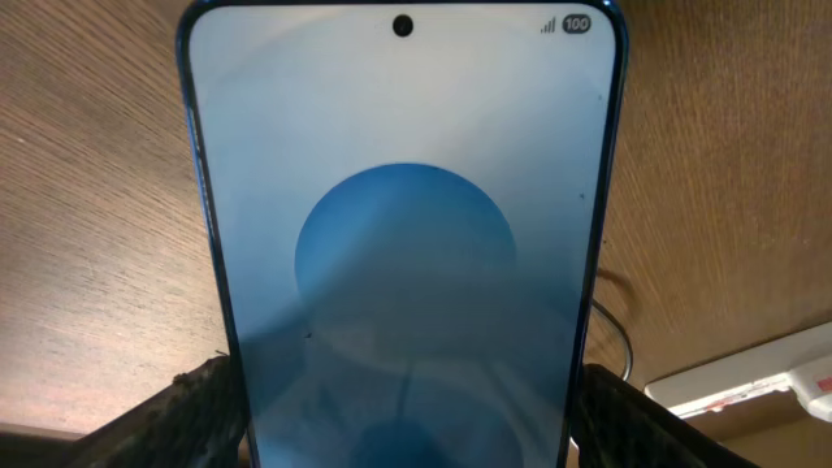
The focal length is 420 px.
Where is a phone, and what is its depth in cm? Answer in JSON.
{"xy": [403, 122], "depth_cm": 7.0}
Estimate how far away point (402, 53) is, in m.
0.066
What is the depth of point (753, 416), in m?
0.540
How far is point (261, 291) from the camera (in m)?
0.082
